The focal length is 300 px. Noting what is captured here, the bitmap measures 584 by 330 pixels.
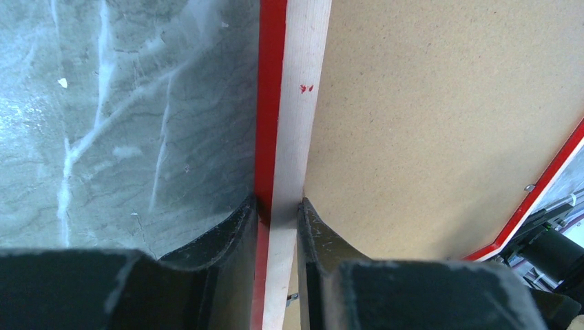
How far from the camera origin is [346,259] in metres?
0.075

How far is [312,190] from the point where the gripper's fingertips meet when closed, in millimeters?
22

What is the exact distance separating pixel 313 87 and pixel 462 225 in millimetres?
266

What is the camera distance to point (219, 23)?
0.323ft

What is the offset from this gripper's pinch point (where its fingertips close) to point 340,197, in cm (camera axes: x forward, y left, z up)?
(2.9, -3.6, -0.1)

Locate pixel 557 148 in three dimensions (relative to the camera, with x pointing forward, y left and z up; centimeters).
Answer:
(30.0, -27.2, 1.9)

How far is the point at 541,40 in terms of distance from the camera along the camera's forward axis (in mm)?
178

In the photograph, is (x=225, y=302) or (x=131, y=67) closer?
(x=225, y=302)

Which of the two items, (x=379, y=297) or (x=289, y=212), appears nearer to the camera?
(x=379, y=297)

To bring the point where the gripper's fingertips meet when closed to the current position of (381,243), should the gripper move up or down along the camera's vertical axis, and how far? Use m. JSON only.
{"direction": "down", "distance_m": 0.045}

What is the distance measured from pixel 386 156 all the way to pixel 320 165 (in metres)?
0.047

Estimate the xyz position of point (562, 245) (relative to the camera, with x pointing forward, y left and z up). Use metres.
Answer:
(0.420, -0.388, -0.112)

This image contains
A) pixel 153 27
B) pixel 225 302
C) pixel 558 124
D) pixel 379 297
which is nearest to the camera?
pixel 379 297

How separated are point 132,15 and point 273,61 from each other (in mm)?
46

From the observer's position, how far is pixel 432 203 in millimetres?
241

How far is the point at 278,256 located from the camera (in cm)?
16.6

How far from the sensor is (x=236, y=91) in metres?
0.115

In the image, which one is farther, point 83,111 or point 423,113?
point 423,113

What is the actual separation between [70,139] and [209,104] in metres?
0.047

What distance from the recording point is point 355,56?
125mm

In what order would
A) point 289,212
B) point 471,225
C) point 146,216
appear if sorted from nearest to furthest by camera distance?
point 146,216 → point 289,212 → point 471,225

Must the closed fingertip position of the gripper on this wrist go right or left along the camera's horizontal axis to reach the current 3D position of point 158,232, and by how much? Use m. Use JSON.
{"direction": "left", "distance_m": 0.055}

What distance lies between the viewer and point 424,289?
0.031 meters

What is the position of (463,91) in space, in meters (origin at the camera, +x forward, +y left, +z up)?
(0.174, -0.102, 0.044)

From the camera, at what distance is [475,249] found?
14.76 inches

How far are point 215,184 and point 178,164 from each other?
21 mm

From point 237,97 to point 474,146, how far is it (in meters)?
0.187
